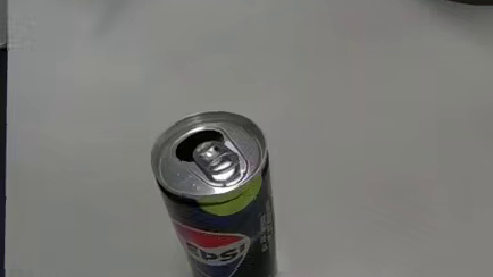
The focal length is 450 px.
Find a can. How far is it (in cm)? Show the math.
Position in the image: (216, 185)
Endpoints: (170, 216), (270, 196)
Span in the image = √((270 - 170)² + (216 - 196)²) = 102 px
Physical span ≈ 4.6 cm
Distance from the camera = focal length × physical span / span in the image = 450 × 4.6 / 102 = 20.3 cm
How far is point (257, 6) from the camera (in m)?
0.465
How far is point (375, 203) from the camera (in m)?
0.301
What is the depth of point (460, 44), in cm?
40.5
